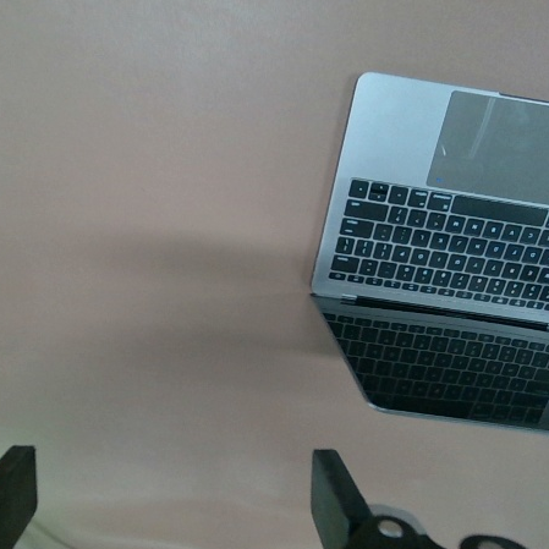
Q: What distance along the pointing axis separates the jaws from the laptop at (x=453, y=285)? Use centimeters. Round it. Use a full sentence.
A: To be level with the laptop at (x=453, y=285), the gripper must still advance 31cm.
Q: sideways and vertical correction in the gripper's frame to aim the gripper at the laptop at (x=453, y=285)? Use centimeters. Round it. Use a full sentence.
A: Aligning the claw with the laptop at (x=453, y=285) in the gripper frame takes 26cm to the right and 3cm up.
